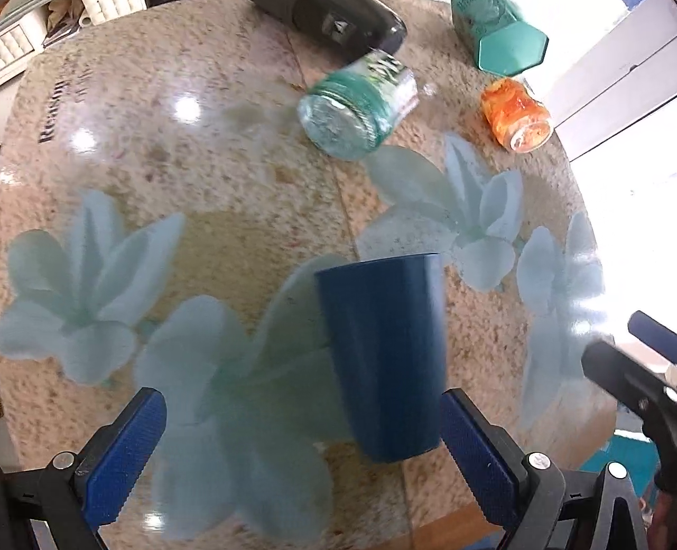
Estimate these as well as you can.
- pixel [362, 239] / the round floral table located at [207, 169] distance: 5 in.
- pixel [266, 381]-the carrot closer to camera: Carrot not found.
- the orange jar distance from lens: 9 in.
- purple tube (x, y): Not in frame.
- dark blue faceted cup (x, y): [382, 357]
